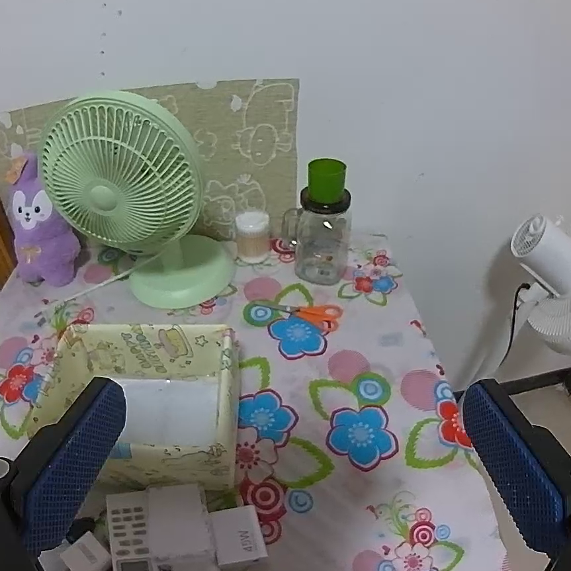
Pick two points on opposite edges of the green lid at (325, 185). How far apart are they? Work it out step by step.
Physical span ≈ 6.3 cm
Edges: (325, 204), (327, 158)
Span in pixels = sqrt((327 - 325)^2 + (204 - 158)^2) = 46 px
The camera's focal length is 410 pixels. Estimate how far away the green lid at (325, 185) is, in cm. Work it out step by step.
Distance from the camera = focal length * physical span / span in pixels = 410 * 6.3 / 46 = 56.2 cm
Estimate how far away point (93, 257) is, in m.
0.683
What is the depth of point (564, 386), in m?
1.256
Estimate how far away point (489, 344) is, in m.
1.023
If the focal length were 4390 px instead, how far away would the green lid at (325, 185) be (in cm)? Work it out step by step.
Distance from the camera = focal length * physical span / span in pixels = 4390 * 6.3 / 46 = 601.2 cm
